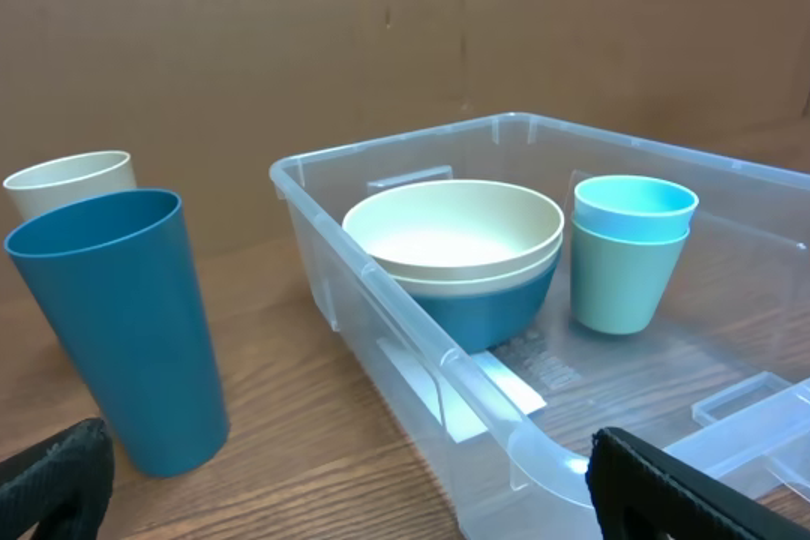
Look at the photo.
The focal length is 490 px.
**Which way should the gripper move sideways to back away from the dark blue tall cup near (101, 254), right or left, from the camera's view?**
Right

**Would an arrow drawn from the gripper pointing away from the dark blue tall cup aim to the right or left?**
Right

